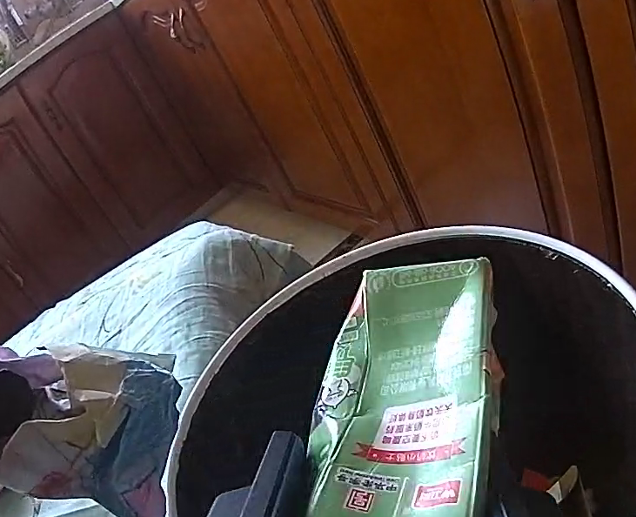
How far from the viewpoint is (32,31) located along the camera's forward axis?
1575 millimetres

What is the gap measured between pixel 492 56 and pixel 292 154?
655mm

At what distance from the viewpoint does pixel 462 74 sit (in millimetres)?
590

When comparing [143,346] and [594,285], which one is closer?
[594,285]

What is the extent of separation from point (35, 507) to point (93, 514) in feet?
0.216

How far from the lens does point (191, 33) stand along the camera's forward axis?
111.5 cm

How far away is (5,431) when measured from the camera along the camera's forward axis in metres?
0.137

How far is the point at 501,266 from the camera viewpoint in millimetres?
240

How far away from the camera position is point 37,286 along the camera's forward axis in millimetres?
1501

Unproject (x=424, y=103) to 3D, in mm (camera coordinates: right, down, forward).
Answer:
(138, -210, 687)

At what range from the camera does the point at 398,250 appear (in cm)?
26.3

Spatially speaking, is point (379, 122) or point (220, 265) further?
point (379, 122)

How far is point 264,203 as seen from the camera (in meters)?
1.504

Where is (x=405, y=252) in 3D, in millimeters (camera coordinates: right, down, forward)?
(43, -3, 262)

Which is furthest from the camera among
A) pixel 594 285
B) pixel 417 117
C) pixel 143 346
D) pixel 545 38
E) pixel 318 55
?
pixel 318 55

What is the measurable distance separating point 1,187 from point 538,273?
156.0 cm

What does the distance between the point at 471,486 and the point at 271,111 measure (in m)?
1.051
